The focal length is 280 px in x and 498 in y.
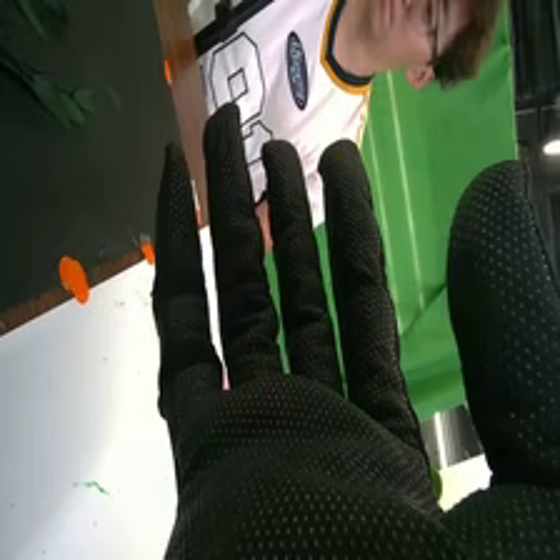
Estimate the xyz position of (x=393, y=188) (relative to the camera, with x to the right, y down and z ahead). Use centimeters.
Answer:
(51.8, -23.4, 131.5)

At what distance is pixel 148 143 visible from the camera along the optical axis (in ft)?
0.962

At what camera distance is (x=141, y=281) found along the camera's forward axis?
24.7 centimetres

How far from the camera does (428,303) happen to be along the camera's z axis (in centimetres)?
134.3

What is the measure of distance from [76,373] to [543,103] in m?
2.781

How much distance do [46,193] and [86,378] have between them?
0.070m

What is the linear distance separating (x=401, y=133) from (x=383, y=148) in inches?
3.32

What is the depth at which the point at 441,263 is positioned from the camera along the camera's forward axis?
4.379 ft

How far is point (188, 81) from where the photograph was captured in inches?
16.80

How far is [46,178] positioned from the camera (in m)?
0.177

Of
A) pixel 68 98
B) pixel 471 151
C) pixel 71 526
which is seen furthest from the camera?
pixel 471 151

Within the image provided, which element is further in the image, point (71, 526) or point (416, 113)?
point (416, 113)

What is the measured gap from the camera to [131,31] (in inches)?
11.62

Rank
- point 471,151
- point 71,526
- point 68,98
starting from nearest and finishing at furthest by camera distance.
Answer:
point 71,526
point 68,98
point 471,151

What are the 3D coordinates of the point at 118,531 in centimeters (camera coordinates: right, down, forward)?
(-10.7, 9.3, 18.3)

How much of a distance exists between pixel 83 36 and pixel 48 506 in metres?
0.199

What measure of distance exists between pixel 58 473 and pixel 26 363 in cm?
3.8

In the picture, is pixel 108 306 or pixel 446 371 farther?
pixel 446 371

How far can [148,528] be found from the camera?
8.17 inches

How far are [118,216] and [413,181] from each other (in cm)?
132.4

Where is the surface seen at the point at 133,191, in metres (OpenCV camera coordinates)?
(-0.136, -0.045, 0.257)

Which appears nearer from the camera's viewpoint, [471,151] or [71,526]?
[71,526]

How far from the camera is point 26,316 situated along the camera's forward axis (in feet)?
0.501
